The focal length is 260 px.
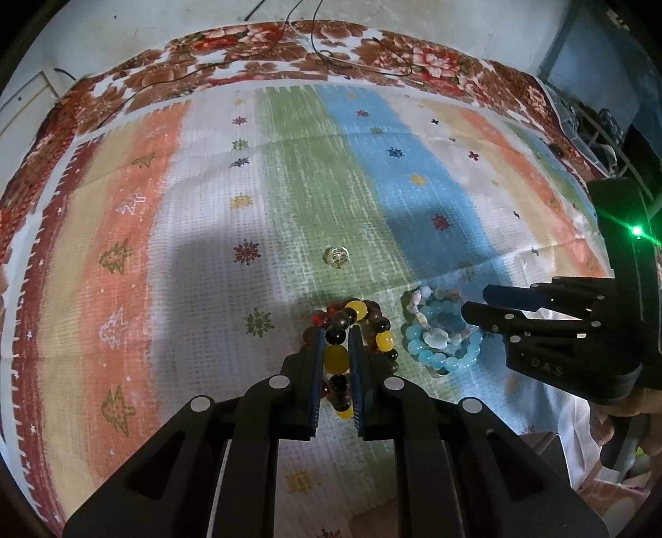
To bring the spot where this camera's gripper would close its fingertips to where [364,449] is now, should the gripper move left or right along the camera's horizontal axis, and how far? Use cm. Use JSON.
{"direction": "right", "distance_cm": 2.0}

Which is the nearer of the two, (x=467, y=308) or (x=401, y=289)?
(x=467, y=308)

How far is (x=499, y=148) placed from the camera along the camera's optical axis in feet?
1.234

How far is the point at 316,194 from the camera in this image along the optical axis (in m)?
0.239

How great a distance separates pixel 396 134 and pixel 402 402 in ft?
1.159

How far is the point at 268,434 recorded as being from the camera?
0.056m

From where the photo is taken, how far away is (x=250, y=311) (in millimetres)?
177

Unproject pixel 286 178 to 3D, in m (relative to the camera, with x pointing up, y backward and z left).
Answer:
(0.096, -0.244, 0.050)

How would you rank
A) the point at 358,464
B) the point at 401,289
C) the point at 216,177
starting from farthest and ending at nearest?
the point at 216,177, the point at 401,289, the point at 358,464

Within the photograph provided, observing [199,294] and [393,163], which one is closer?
[199,294]

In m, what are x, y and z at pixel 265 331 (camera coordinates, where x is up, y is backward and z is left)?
(-0.041, -0.172, 0.049)

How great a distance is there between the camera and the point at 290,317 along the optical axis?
0.590ft

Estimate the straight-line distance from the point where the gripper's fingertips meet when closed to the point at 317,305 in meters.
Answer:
0.059

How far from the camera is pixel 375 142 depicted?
0.983 ft

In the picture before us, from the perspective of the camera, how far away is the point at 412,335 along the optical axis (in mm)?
185

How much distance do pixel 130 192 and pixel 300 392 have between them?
0.288 metres

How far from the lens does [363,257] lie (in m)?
0.212

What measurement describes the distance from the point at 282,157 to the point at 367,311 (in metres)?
0.193

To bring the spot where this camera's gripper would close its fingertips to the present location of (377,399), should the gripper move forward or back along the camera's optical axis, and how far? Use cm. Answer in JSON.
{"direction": "back", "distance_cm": 5.7}

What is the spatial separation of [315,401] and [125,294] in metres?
0.192

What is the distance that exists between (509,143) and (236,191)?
1.845ft

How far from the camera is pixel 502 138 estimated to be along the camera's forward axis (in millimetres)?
419

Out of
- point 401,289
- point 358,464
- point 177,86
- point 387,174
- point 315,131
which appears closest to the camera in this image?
point 358,464

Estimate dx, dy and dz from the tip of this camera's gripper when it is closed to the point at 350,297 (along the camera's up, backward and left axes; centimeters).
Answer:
(1.6, -6.3, -1.2)

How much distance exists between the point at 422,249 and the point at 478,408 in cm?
18.0

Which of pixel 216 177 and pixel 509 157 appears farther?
pixel 509 157

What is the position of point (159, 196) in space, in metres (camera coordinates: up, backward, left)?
(0.080, -0.211, 0.183)
